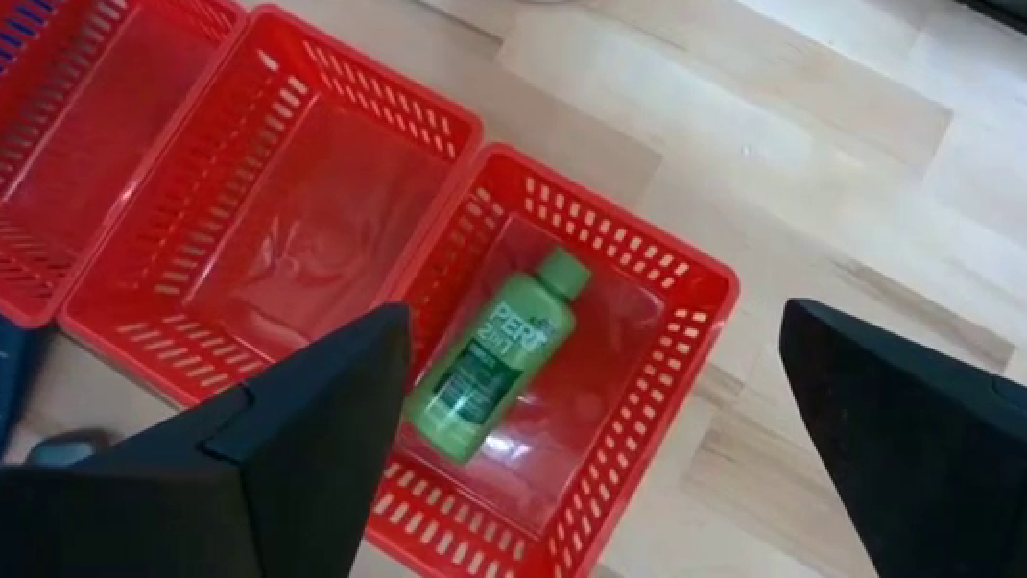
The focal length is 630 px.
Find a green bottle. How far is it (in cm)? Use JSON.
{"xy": [471, 385], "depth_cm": 26.0}
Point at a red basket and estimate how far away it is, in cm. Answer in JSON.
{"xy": [313, 162], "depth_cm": 30.5}
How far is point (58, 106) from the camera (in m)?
0.310
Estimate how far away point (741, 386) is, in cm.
28.6
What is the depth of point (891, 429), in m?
0.079
